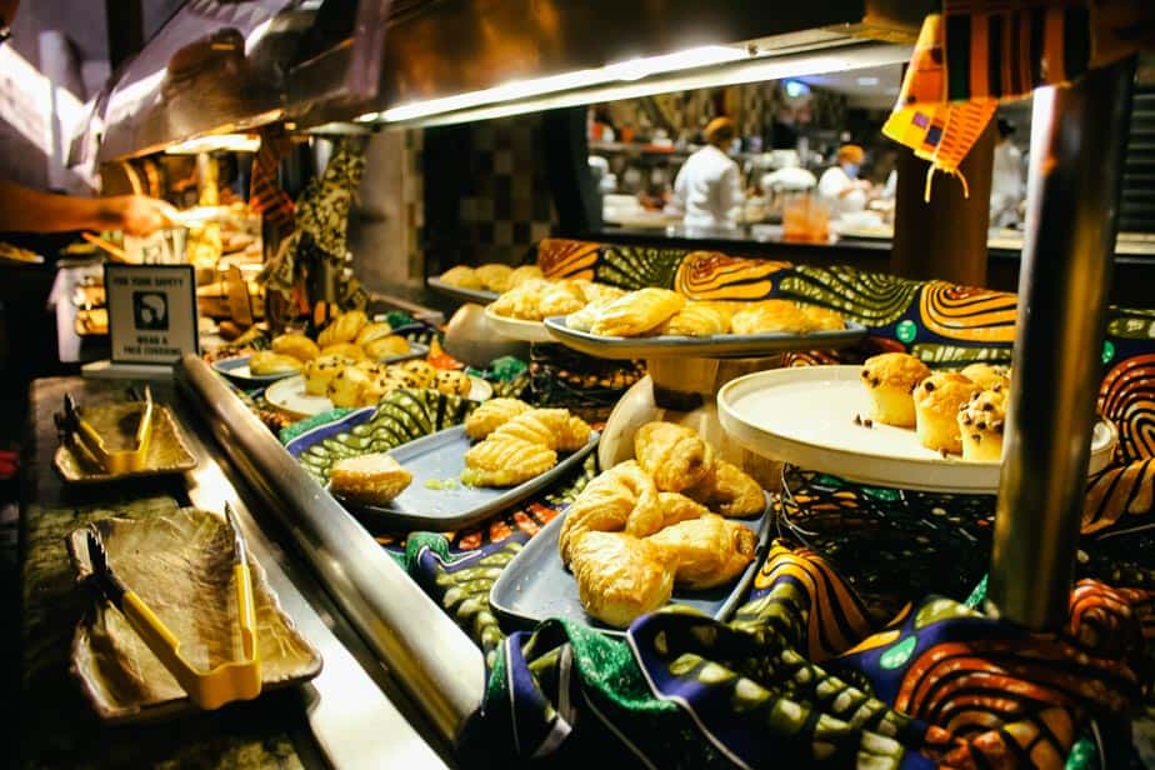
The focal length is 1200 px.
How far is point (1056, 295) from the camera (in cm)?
69.8
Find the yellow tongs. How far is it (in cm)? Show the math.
Position in the image: (168, 643)
Opposite edges: (88, 535), (260, 690)
Apparent size = sqrt((260 - 88)^2 + (690 - 535)^2) = 232 px
True size: about 16.8 cm
Depth = focal length * true size / apparent size = 1200 * 16.8 / 232 = 86.9 cm
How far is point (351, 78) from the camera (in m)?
1.295
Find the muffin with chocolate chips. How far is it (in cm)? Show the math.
Position in the image: (941, 410)
Opposite edges: (935, 450), (949, 371)
Apparent size = sqrt((949 - 935)^2 + (450 - 371)^2) = 80 px
True size: about 6.7 cm
Depth = focal length * true size / apparent size = 1200 * 6.7 / 80 = 100.5 cm
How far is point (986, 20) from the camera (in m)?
0.657
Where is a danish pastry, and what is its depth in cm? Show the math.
Position in the image: (620, 576)
Opposite edges: (573, 555), (669, 599)
Apparent size = sqrt((669 - 573)^2 + (599 - 555)^2) = 106 px
True size: about 8.7 cm
Depth = focal length * true size / apparent size = 1200 * 8.7 / 106 = 98.5 cm
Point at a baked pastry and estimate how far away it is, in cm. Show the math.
Position in the image: (706, 550)
Opposite edges: (646, 539), (756, 549)
Apparent size = sqrt((756 - 646)^2 + (549 - 539)^2) = 110 px
True size: about 9.7 cm
Depth = focal length * true size / apparent size = 1200 * 9.7 / 110 = 105.8 cm
